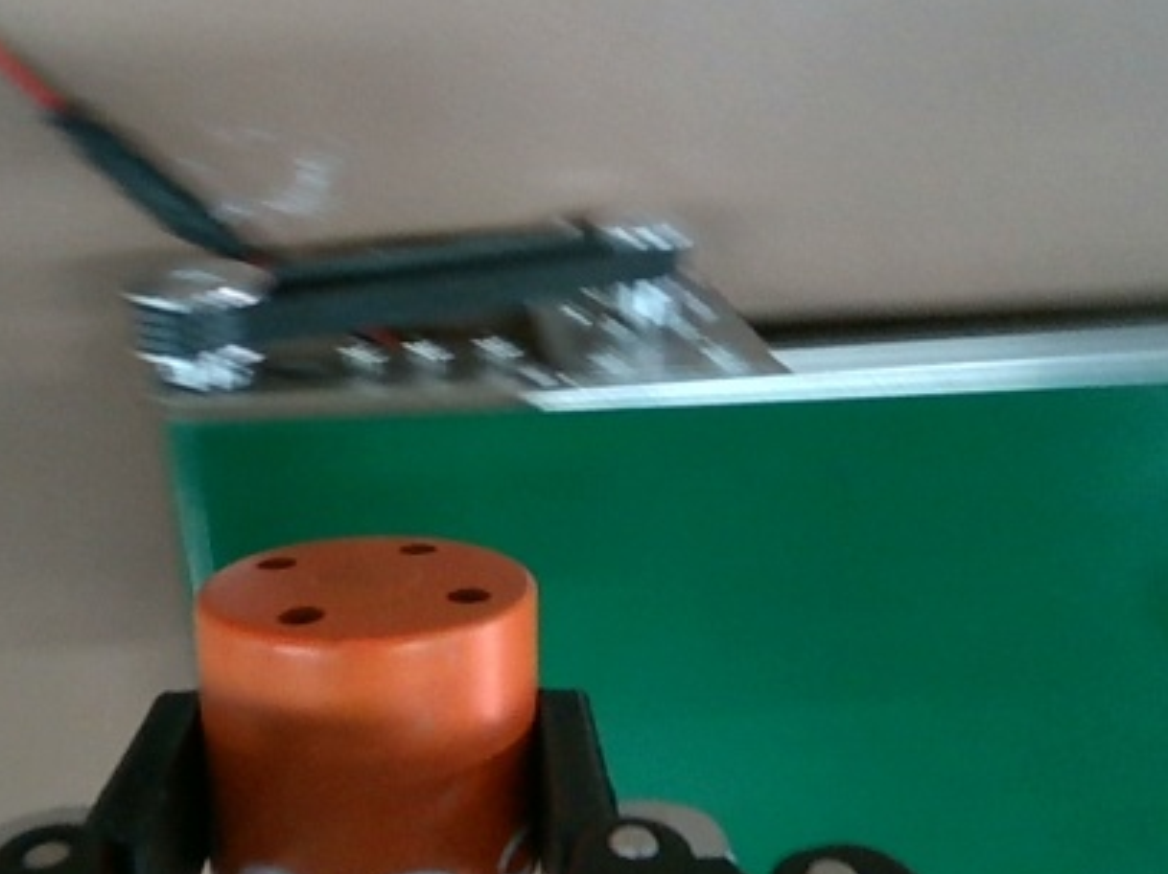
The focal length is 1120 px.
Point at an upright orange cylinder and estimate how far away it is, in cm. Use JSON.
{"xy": [369, 780], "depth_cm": 12.4}
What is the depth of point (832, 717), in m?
0.265
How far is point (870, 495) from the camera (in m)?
0.245
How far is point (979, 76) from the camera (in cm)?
28.6
